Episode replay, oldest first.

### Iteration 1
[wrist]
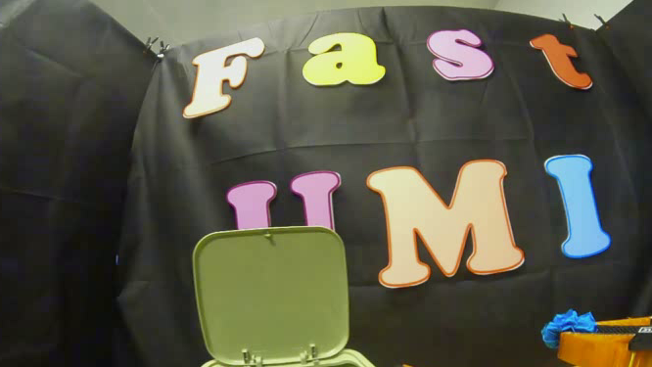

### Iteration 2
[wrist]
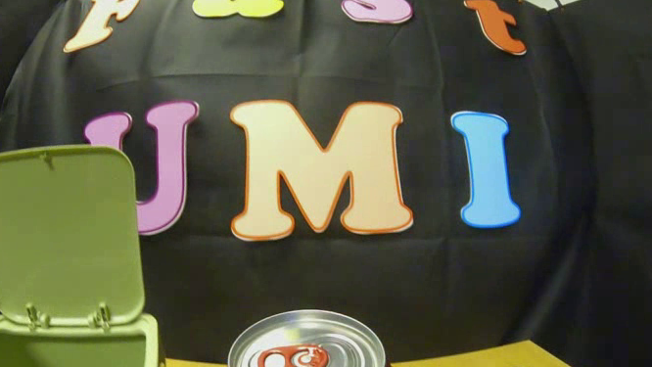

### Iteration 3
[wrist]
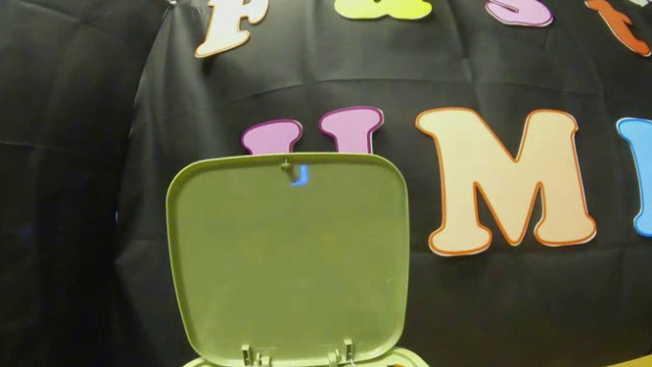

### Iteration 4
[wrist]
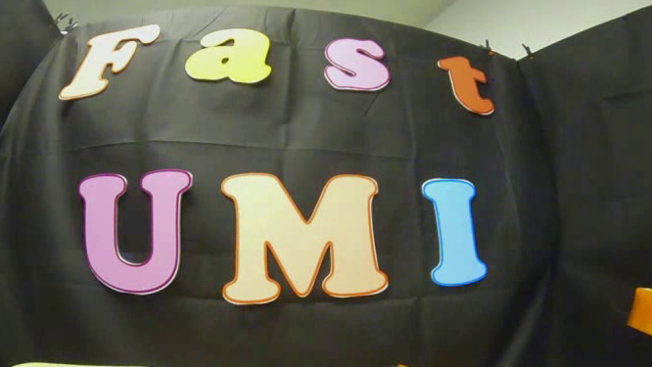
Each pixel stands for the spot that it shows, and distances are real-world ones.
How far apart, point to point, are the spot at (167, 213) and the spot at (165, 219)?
0.014 meters
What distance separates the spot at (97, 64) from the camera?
0.664 meters
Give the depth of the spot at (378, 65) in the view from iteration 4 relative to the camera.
0.833 meters
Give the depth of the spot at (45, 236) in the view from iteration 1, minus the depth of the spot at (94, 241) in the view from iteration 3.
-0.093 meters
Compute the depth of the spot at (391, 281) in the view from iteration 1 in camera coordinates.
0.643 meters
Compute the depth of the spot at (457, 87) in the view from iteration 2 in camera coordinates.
0.643 meters
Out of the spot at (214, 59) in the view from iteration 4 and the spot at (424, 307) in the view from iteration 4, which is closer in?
the spot at (424, 307) in the view from iteration 4
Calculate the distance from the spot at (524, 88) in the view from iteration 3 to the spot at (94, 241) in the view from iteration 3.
0.994 meters
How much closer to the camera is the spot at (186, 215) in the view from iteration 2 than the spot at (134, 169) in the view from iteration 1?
0.272 meters
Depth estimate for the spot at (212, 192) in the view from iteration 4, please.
0.619 meters
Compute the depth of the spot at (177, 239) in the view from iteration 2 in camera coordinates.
0.552 meters
